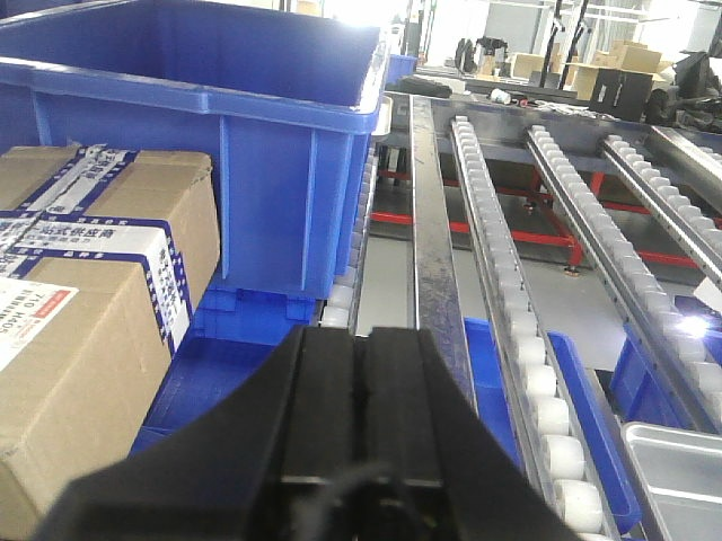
<question>I want to know how far point (257,32) is from the camera.
[1] 18 inches
[2] 57 inches
[3] 10 inches
[4] 32 inches</question>
<answer>[4]</answer>
<question>I want to know how far point (652,364) is from the camera.
[1] 94 inches
[2] 10 inches
[3] 44 inches
[4] 21 inches</question>
<answer>[4]</answer>
<question>I want to know how far point (686,357) is from the camera.
[1] 20 inches
[2] 12 inches
[3] 7 inches
[4] 4 inches</question>
<answer>[1]</answer>
<question>I want to know how far point (539,372) is from the camera.
[1] 8 inches
[2] 4 inches
[3] 17 inches
[4] 2 inches</question>
<answer>[3]</answer>
<question>I want to know how far point (575,233) is from the camera.
[1] 31 inches
[2] 7 inches
[3] 14 inches
[4] 68 inches</question>
<answer>[1]</answer>
<question>I want to know how far point (184,320) is from the camera.
[1] 49 inches
[2] 15 inches
[3] 27 inches</question>
<answer>[2]</answer>
